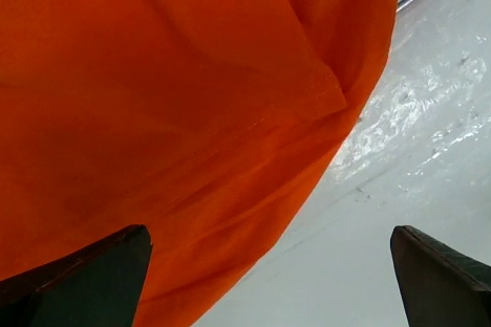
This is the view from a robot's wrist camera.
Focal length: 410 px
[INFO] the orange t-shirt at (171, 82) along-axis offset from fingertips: 6.5 cm
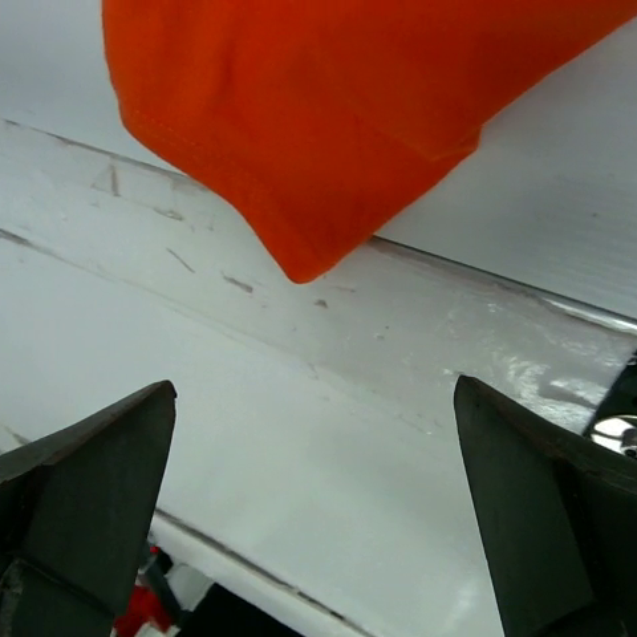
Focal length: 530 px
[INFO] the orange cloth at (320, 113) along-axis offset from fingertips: 8.4 cm
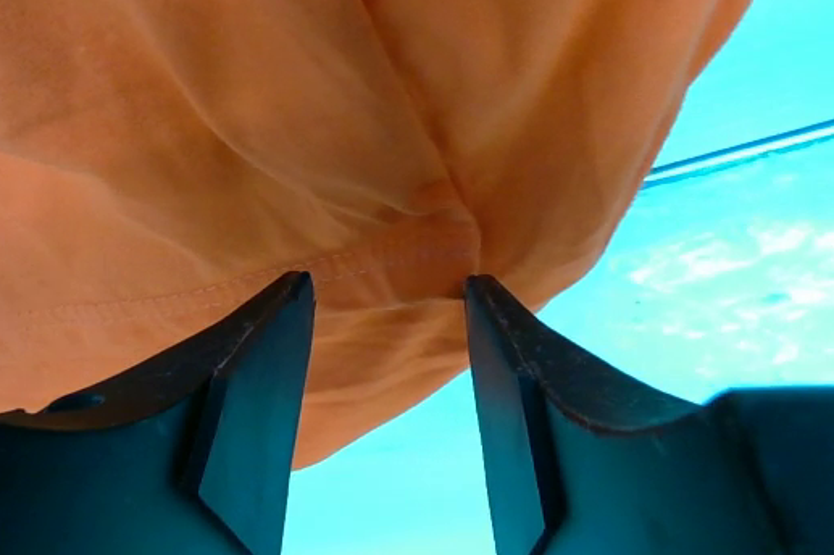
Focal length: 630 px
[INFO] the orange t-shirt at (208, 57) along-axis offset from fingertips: 2.0 cm
